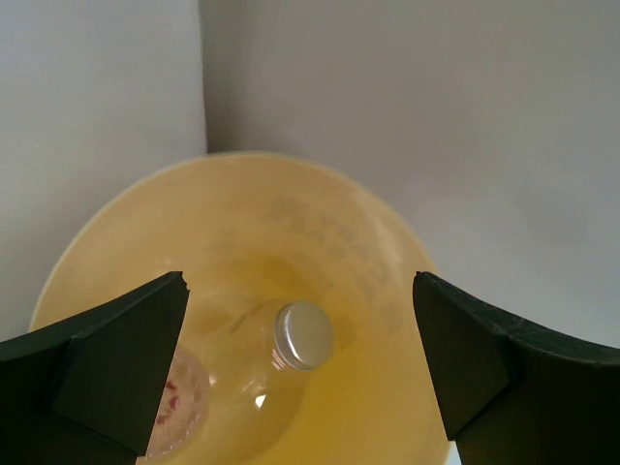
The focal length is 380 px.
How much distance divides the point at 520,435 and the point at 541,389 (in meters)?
0.015

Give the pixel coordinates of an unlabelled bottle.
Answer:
(281, 368)

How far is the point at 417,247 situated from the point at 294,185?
96 mm

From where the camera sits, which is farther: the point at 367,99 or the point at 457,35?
the point at 367,99

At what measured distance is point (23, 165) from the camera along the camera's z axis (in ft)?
0.875

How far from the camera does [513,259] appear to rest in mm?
358

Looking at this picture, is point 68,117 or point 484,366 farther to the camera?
point 68,117

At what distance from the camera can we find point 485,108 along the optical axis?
27.8 centimetres

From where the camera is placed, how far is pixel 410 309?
266mm

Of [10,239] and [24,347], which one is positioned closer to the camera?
[24,347]

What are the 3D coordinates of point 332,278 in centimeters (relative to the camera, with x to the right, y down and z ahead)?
(1.8, 3.7, 34.3)

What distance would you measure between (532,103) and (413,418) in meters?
0.225

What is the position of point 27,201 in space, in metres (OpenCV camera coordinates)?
(-0.221, -0.028, 0.290)

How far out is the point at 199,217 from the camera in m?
0.277

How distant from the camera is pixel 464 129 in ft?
0.981

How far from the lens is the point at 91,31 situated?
0.252 m

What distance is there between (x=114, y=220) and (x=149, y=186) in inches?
1.03

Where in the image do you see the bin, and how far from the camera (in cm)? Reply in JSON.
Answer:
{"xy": [242, 213], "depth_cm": 30.0}

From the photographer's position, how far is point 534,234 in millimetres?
328
